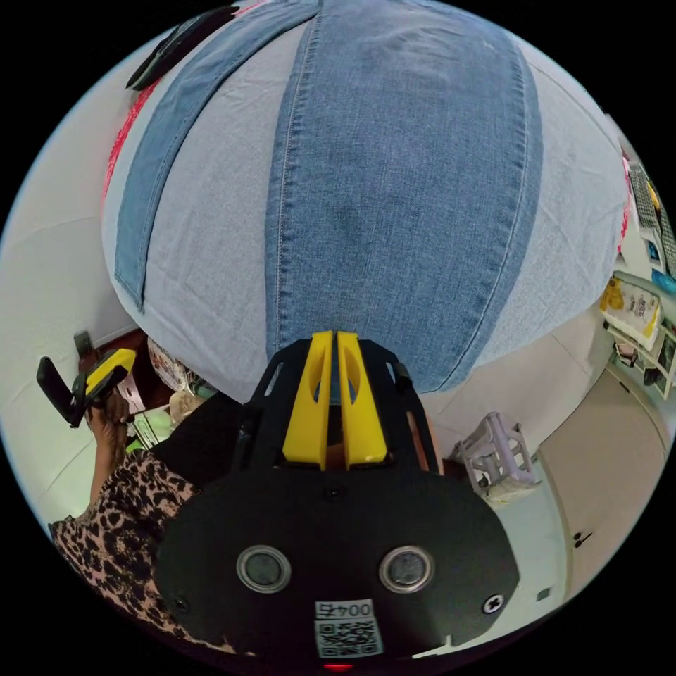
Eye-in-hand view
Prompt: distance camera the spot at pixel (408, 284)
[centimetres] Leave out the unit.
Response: 16.7

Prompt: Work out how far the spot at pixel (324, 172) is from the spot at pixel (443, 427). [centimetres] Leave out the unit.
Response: 158.4

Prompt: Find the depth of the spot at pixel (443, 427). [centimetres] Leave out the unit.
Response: 125.4

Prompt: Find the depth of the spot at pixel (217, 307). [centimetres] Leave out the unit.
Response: 23.5

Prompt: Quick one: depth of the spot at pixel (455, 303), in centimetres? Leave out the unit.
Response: 16.0

